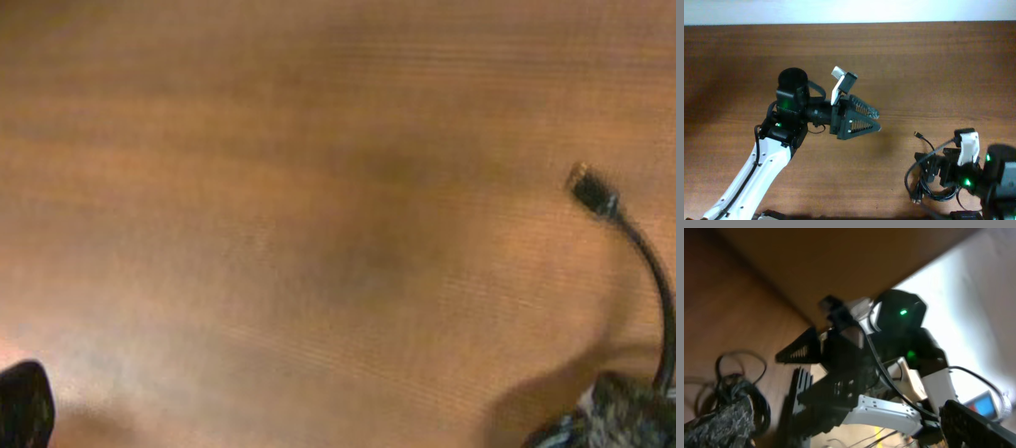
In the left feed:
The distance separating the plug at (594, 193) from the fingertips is 22.8 cm.
